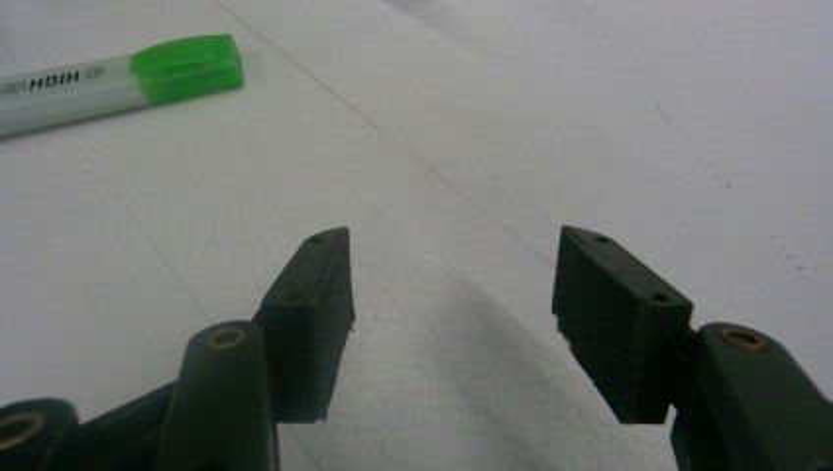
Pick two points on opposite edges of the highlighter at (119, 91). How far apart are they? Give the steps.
Physical size ≈ 2.3 cm
Opposite edges: (112, 57), (123, 111)
Size in pixels = √((123 − 112)² + (111 − 57)²) = 55 px
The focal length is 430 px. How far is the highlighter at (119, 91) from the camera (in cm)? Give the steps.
Depth = focal length × physical size ÷ size in pixels = 430 × 2.3 ÷ 55 = 18.0 cm
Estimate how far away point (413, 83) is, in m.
0.186
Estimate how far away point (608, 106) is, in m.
0.178
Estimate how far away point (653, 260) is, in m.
0.146
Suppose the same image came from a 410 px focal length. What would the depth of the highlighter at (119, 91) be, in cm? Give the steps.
Depth = focal length × physical size ÷ size in pixels = 410 × 2.3 ÷ 55 = 17.1 cm
